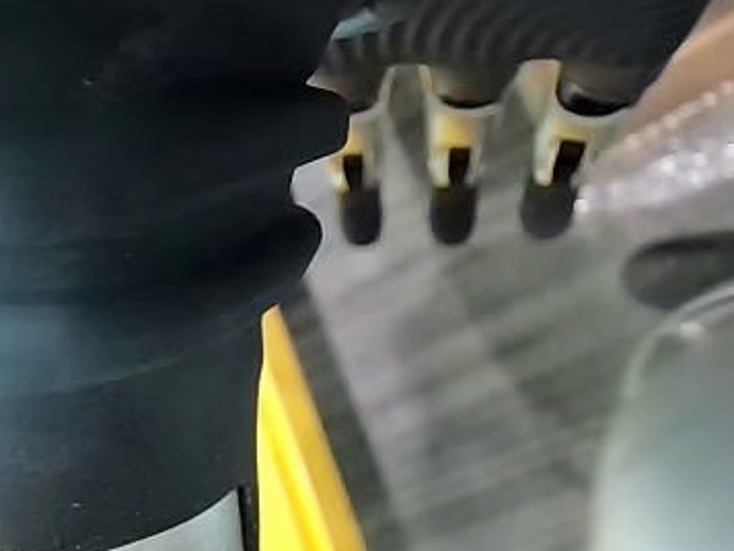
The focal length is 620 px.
pixel (562, 422) range from camera (millimeters): 579
pixel (264, 99) depth value (millimeters): 66
farther from lens, pixel (529, 545) or pixel (227, 379): pixel (529, 545)
pixel (151, 529) distance from viewpoint (millimeters): 76
camera-to-pixel (188, 241) distance (millimeters): 64
